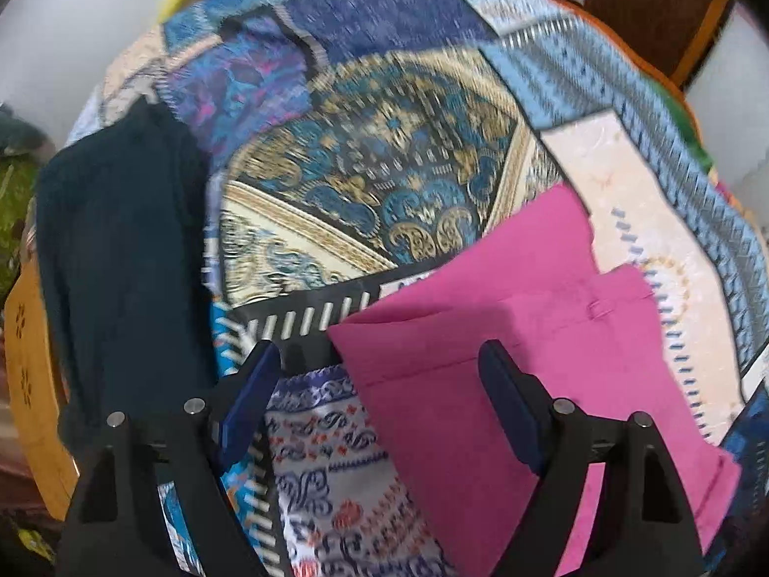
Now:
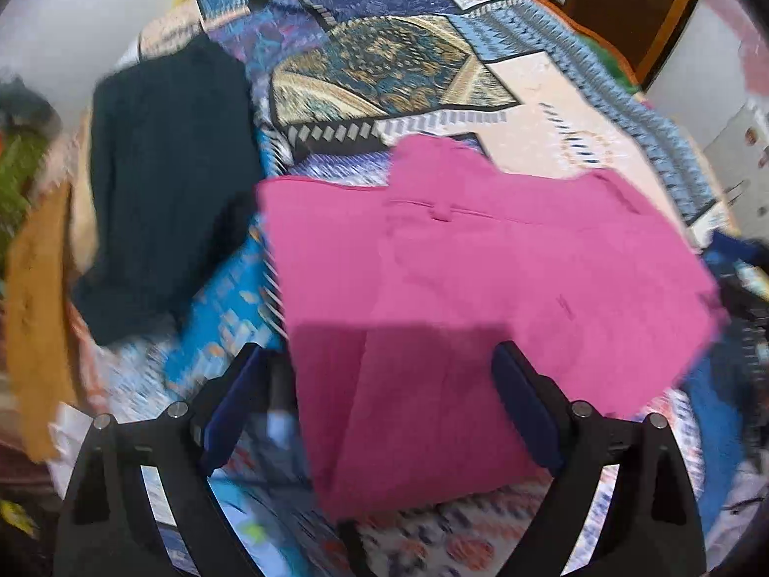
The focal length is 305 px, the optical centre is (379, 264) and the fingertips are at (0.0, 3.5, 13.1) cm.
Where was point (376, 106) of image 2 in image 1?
[380, 253]
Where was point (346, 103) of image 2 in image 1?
[333, 254]
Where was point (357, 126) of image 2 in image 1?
[352, 301]
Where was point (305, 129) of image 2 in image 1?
[271, 321]
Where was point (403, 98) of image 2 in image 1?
[423, 231]
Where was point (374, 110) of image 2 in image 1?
[376, 261]
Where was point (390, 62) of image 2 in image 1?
[403, 154]
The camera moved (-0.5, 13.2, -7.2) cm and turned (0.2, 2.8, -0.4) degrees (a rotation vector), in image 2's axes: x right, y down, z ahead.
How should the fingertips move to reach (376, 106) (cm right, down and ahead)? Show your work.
Match in image 1: (380, 253)
Lens distortion: too large to triangulate
Depth: about 23.9 cm
Right of the camera: about -0.2 cm
Down from the camera: about -13.6 cm
Offset = (right, down, depth) - fingertips = (-0.2, -13.6, 23.9) - (0.0, 3.5, 13.1) = (-0.2, -17.1, 10.8) cm
Between the fingers? no
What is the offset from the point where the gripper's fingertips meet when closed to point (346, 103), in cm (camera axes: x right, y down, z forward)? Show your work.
Match in image 1: (333, 254)
Lens distortion: too large to triangulate
Depth: about 23.3 cm
Right of the camera: about -2.7 cm
Down from the camera: about -13.7 cm
Offset = (right, down, depth) - fingertips = (-2.7, -13.7, 23.3) - (0.0, 3.5, 13.1) = (-2.7, -17.2, 10.2) cm
Between the fingers? no
